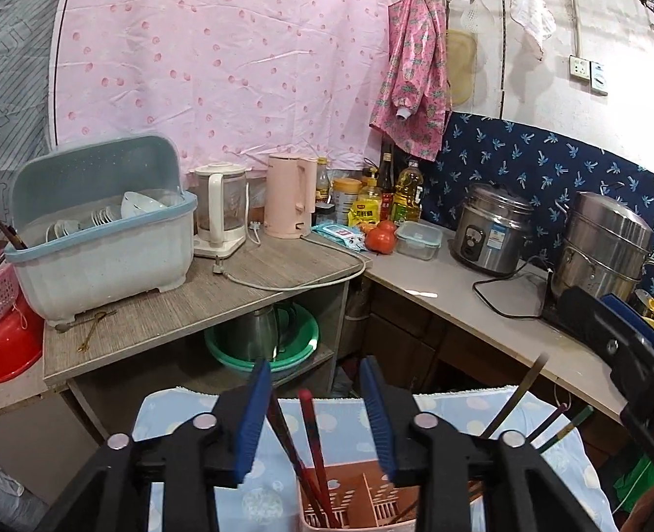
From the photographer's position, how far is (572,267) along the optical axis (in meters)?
0.586

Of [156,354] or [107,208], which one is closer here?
[107,208]

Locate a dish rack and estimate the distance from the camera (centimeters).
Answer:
[105, 256], 41.8 centimeters

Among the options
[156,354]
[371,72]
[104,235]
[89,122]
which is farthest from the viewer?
[371,72]

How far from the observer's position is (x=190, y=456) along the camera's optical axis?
0.189ft

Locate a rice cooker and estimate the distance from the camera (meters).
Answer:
[492, 235], 0.803 meters

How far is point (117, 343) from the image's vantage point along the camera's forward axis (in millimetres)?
406

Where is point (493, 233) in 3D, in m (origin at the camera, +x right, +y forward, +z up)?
(0.501, 0.801, 0.104)

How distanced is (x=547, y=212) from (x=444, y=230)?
46.7 cm

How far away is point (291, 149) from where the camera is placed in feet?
3.115

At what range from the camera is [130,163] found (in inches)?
21.19

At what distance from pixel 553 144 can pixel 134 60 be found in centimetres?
129.2

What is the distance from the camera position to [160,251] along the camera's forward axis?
0.500 meters

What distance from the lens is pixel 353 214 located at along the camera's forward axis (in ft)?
3.320

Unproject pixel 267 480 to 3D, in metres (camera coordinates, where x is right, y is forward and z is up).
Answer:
(-0.071, 0.292, -0.261)

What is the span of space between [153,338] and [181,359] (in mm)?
448

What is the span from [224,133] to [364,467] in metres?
0.833

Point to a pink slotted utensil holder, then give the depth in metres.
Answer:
(348, 523), 0.251 metres

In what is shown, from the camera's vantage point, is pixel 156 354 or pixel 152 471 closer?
pixel 152 471

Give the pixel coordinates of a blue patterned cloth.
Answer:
(264, 477)

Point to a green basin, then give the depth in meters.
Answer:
(303, 339), 0.870 meters

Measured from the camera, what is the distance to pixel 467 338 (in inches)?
27.67
